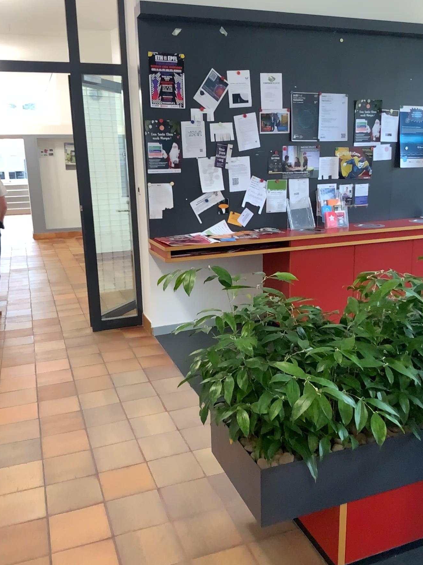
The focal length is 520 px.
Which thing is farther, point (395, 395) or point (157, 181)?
point (157, 181)

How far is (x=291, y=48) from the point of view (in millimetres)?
4534

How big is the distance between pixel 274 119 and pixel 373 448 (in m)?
3.45

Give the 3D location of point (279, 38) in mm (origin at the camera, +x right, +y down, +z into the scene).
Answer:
(591, -2127, 4473)

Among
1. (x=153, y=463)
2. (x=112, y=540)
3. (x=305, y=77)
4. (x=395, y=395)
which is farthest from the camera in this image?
(x=305, y=77)

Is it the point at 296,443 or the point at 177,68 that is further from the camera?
the point at 177,68

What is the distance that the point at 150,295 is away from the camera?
15.2ft

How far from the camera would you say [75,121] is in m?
4.53

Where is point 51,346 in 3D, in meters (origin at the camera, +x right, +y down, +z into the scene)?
(-1.37, 0.55, 4.44)

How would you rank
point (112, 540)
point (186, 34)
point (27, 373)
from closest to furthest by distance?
point (112, 540) < point (27, 373) < point (186, 34)

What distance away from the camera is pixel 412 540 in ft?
6.79

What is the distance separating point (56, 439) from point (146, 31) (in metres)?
3.12

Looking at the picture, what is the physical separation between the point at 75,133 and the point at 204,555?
12.0 ft

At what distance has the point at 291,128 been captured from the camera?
4708 mm

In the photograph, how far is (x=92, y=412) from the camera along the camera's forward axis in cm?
325

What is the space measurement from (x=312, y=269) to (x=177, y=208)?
1313 millimetres

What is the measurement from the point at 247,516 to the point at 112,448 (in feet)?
3.02

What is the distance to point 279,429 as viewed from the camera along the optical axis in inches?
66.8

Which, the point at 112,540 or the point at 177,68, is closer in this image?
the point at 112,540

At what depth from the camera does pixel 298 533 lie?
7.06 feet

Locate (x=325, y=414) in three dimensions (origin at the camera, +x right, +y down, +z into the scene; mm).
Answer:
(336, 390, 1526)

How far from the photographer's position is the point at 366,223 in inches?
192

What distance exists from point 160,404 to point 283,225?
220 centimetres
